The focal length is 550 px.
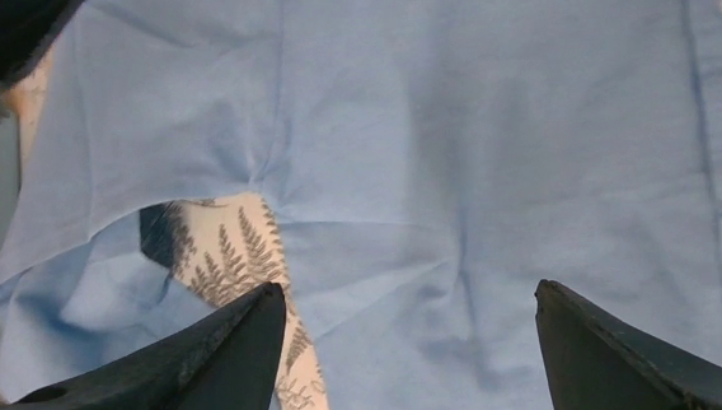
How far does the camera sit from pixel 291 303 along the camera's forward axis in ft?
0.992

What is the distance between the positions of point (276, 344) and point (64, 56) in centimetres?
26.4

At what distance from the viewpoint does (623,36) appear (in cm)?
20.8

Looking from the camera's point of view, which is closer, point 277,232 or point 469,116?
point 469,116

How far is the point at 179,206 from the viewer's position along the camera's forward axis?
0.334 m

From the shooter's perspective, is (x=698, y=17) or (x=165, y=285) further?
(x=165, y=285)

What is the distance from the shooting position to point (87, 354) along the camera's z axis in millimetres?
315

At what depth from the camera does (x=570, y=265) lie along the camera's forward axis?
22.3 cm

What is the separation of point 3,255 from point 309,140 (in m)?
0.193

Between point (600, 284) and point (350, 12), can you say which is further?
point (350, 12)

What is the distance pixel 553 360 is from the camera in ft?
0.423

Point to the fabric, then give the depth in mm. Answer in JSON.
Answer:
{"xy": [479, 107], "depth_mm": 237}

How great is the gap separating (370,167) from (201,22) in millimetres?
126

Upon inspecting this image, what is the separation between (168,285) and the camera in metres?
0.341

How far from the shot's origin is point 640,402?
0.259ft

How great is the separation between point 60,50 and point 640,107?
310mm

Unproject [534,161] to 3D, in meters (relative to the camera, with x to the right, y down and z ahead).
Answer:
(0.073, -0.018, 0.226)

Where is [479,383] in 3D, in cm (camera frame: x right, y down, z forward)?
(5.5, 8.2, 24.5)
